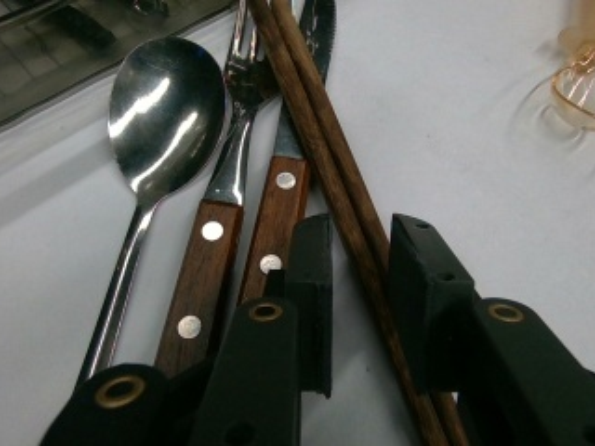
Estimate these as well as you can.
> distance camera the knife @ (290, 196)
12.3 centimeters
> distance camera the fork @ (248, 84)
14.7 centimeters
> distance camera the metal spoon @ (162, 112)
12.6 centimeters
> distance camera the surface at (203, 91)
12.8 centimeters
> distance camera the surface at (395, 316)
9.1 centimeters
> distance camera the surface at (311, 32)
16.0 centimeters
